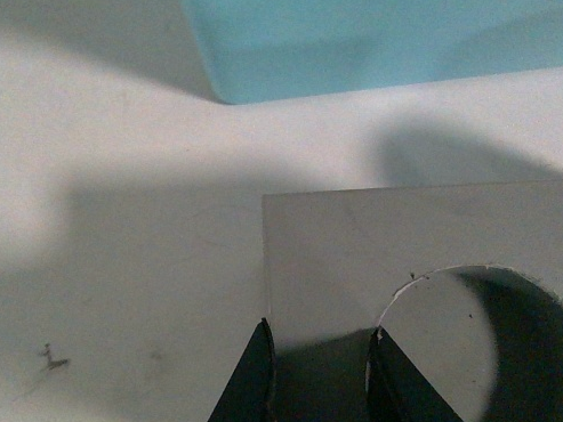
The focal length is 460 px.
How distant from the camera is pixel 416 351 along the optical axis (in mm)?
108

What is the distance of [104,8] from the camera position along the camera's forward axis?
22.4cm

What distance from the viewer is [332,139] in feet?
0.671

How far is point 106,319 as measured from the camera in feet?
0.582

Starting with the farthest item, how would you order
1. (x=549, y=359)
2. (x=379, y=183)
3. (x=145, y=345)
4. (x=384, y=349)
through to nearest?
(x=379, y=183) > (x=145, y=345) > (x=549, y=359) > (x=384, y=349)

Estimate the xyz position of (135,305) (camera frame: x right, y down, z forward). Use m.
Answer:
(-0.059, 0.038, 0.180)

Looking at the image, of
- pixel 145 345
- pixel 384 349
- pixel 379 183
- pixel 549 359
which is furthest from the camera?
pixel 379 183

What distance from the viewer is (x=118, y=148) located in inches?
7.89

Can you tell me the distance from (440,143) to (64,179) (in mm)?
165

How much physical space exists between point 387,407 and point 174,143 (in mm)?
154

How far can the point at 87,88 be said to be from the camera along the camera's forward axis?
20.9 centimetres

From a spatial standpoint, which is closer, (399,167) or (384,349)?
(384,349)

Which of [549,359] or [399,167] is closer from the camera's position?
[549,359]

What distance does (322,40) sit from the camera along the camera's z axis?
163 millimetres

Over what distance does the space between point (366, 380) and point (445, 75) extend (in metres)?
0.156

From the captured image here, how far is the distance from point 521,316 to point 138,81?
18.1cm

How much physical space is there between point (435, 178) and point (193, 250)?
10.8cm

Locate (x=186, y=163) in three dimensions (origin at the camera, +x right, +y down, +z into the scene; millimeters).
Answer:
(-41, -21, 199)

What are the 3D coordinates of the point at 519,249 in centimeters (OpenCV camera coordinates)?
(5.4, 0.9, 10.5)

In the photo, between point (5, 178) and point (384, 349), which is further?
point (5, 178)

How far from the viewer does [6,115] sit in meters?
0.204

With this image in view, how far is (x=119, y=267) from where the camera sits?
18.4 centimetres

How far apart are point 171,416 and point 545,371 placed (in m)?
0.126
